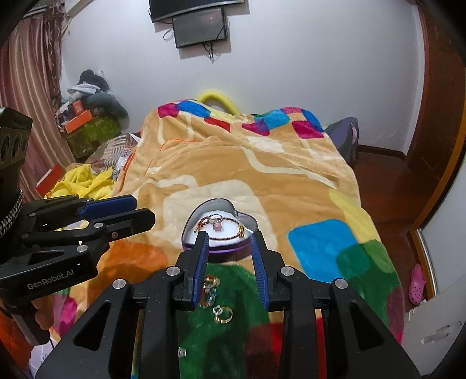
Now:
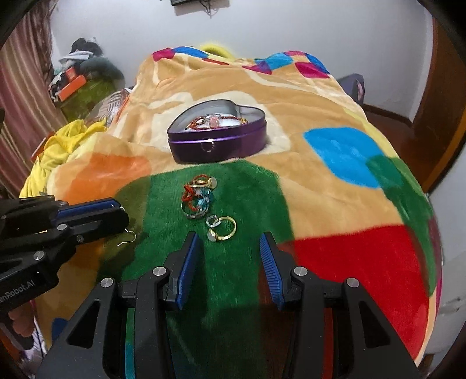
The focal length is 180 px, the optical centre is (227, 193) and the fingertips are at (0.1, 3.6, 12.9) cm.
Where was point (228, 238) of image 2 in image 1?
[227, 322]
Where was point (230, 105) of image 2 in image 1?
[230, 205]
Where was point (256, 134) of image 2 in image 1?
[250, 245]
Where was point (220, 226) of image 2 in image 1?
[222, 314]
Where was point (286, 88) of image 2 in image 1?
[281, 174]
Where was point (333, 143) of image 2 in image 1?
[312, 242]
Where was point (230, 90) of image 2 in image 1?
[230, 179]
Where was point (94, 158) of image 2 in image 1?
[117, 243]
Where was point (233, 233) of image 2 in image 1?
[230, 318]
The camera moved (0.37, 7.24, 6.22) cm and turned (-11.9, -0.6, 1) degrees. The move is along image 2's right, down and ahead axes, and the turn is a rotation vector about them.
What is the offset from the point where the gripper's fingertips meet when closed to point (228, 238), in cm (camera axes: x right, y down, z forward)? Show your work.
Same point in image 1: (227, 322)
Lens distortion: too large to triangulate
Estimated depth ≈ 11.9 cm
Right of the camera = (x - centre x) * depth / focal length = (228 - 227) * 11.9 / 180 = 0.1 cm
Down from the camera = (y - centre y) * depth / focal length = (238 - 193) * 11.9 / 180 = 3.0 cm
Offset = (right, down, depth) - fingertips = (0.1, 3.0, 11.9) - (0.1, 3.6, 12.9) = (0.0, -0.6, -1.0) cm
Would closing now pinch that exact spot? yes
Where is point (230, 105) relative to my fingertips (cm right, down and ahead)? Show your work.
Same point in image 1: (230, 205)
Lens distortion: too large to triangulate
Estimated depth ≈ 20.4 cm
Right of the camera ≈ 0.4 cm
Down from the camera ≈ -10.8 cm
Offset = (right, down, depth) - fingertips = (0.4, -10.8, 20.4) - (0.1, 3.6, 12.9) = (0.3, -14.4, 7.5) cm
Would closing now pinch that exact spot? no
